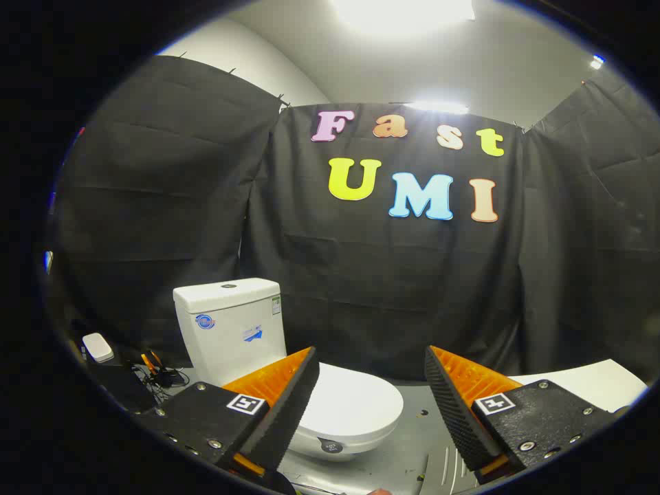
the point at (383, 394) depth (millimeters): 484
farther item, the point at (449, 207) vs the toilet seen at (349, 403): point at (449, 207)
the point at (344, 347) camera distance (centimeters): 122.6
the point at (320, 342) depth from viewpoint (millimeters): 1269
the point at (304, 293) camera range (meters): 1.302
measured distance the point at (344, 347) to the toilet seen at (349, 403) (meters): 0.807
